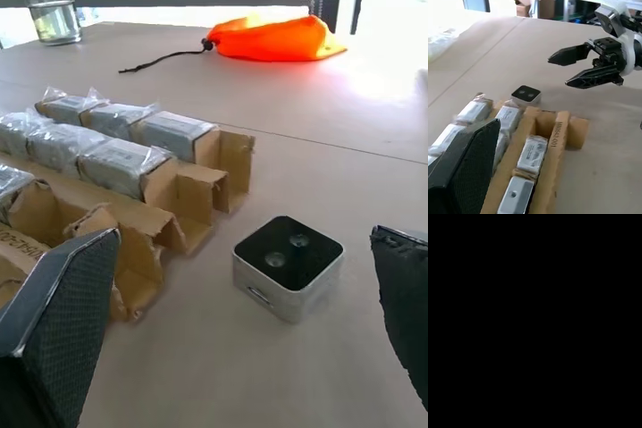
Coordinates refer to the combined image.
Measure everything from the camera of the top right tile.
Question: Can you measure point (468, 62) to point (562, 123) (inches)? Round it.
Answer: 11 inches or so.

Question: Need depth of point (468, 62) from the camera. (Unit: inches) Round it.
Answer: Somewhere near 18 inches.

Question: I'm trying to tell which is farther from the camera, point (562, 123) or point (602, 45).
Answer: Point (602, 45) is further away.

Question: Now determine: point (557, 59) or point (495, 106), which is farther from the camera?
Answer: point (557, 59)

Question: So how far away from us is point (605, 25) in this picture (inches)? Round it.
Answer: 12 inches, roughly.

